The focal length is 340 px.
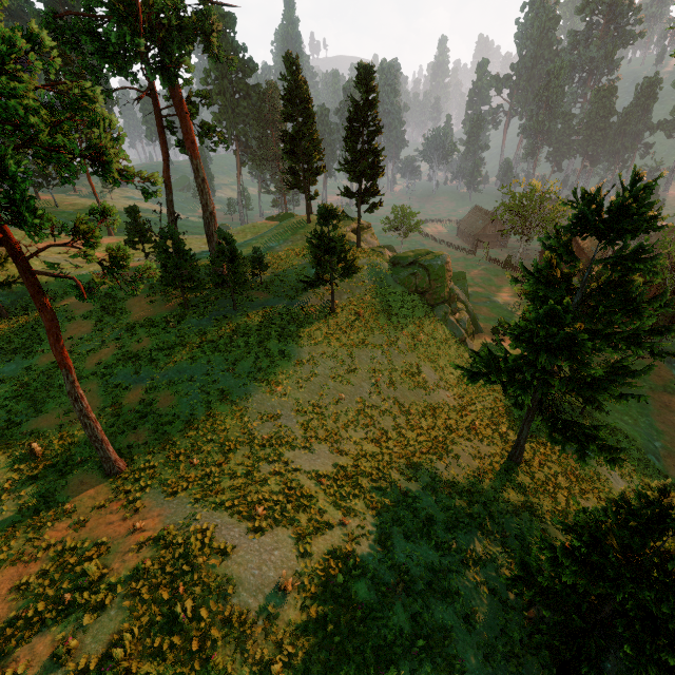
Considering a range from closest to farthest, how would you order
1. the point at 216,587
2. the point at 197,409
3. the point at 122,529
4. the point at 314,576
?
the point at 216,587, the point at 314,576, the point at 122,529, the point at 197,409

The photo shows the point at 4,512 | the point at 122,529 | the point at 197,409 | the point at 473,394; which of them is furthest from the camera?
the point at 473,394

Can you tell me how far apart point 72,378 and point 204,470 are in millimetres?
6904

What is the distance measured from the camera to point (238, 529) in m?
12.3

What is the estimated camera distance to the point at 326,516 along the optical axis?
44.9 ft

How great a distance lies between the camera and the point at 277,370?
22.5 metres

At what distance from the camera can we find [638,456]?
28.1 metres

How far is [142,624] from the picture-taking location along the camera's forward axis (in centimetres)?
907

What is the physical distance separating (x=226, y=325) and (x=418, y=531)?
1791cm

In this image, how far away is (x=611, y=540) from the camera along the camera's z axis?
959cm

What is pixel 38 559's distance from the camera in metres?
12.7

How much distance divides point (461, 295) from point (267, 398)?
2943 centimetres

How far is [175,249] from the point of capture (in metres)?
24.3

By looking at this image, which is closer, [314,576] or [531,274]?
[314,576]

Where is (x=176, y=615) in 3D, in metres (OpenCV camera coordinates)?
(-4.40, 7.60, 9.23)

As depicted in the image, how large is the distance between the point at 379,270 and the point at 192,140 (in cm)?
1858

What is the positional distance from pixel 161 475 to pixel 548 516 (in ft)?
66.6

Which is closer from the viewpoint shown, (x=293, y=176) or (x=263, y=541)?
(x=263, y=541)

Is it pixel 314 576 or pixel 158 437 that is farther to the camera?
pixel 158 437

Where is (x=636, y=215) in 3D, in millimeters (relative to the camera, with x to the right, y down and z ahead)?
(11593, -4723, 13086)

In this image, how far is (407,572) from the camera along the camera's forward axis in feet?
39.8

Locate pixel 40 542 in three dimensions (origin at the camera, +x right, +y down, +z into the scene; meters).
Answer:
(-11.81, 8.16, 13.43)

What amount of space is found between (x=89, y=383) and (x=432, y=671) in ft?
73.6
